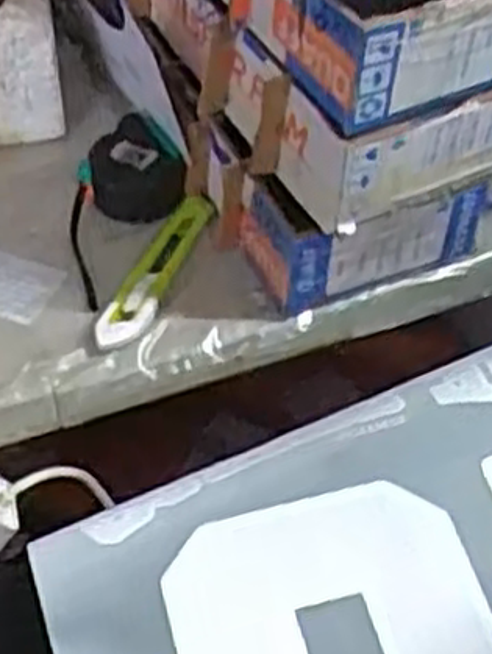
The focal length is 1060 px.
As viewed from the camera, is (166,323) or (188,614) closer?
(188,614)

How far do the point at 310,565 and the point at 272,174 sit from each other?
32.5cm

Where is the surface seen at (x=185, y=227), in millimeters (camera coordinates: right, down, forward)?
(-44, -74, 786)

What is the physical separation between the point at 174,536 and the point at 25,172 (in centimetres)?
44.8

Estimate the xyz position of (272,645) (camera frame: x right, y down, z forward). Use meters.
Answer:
(0.011, 0.129, 0.433)

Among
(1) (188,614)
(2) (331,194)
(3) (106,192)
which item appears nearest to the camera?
(1) (188,614)

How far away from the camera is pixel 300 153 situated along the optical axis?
67.8 centimetres

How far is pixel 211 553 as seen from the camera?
0.459 meters

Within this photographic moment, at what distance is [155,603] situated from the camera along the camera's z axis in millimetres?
444

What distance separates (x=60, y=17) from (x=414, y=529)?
692 millimetres

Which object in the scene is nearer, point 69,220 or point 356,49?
point 356,49

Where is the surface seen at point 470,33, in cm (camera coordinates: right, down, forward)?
(13.0, -17.0, 60.7)

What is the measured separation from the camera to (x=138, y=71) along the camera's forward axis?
0.798 meters

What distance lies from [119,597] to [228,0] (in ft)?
1.319

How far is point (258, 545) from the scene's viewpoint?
0.461 metres

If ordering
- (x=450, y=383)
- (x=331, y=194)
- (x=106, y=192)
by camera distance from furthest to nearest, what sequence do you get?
1. (x=106, y=192)
2. (x=331, y=194)
3. (x=450, y=383)

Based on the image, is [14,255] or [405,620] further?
[14,255]

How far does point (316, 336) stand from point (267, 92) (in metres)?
0.181

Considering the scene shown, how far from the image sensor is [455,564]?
1.520 ft

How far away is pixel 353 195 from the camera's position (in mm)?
658

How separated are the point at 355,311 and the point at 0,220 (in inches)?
10.74

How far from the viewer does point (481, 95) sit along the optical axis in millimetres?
646

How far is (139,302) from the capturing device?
725 mm
